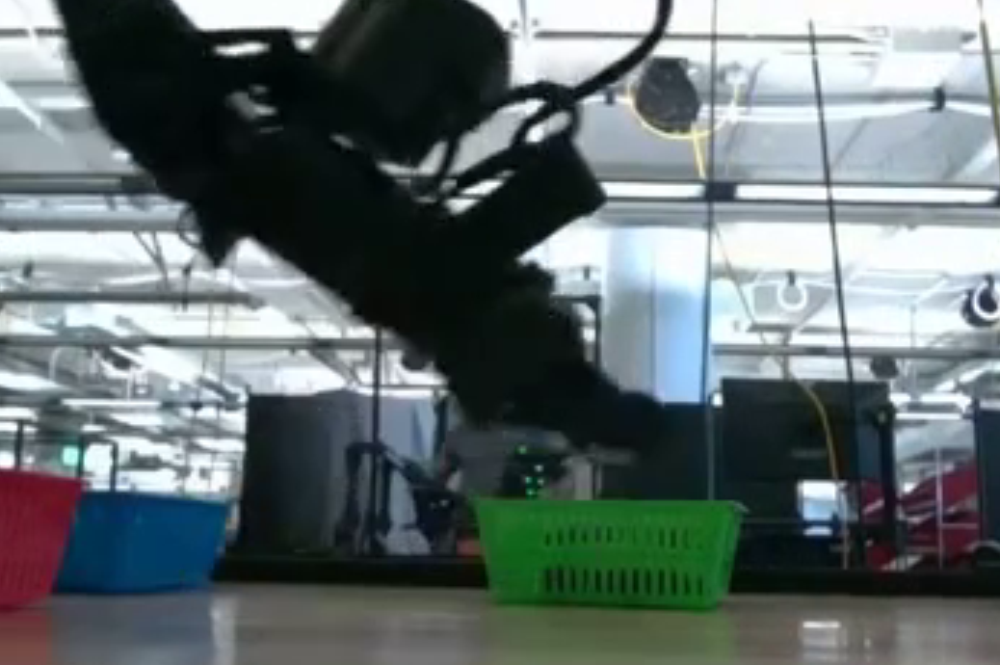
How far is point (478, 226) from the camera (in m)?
0.386
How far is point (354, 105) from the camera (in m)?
0.395
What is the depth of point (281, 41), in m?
0.375
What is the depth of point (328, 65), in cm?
40.5
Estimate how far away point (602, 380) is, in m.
0.407
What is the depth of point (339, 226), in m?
0.381
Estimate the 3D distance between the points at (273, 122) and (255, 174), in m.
0.081
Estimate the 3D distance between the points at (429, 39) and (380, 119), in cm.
3.9
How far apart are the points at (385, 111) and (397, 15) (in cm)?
4.1
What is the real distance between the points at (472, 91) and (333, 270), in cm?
10.2
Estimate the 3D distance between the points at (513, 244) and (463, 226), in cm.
2.1
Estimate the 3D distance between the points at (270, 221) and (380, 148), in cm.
5.9
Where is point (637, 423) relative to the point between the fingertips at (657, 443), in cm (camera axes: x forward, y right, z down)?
-1.1, -1.0, -0.9
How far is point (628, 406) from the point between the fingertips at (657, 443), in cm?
2.7
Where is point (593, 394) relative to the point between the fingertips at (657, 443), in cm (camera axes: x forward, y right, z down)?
-2.0, -3.0, -2.1
